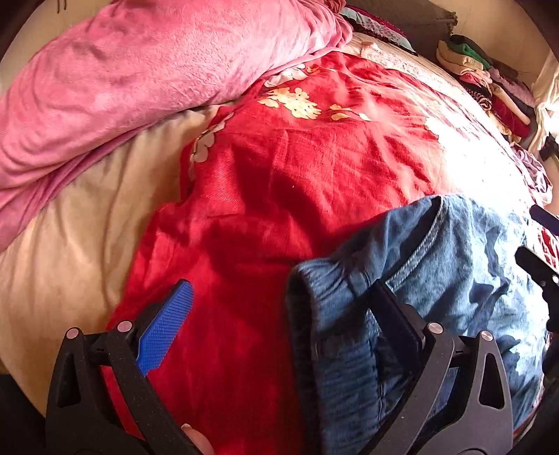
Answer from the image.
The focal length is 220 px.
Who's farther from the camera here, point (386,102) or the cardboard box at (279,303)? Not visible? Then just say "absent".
absent

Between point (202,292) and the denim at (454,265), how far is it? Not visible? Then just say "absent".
about 16.5 centimetres

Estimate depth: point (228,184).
about 12.7 centimetres

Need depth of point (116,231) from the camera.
about 13.3 centimetres

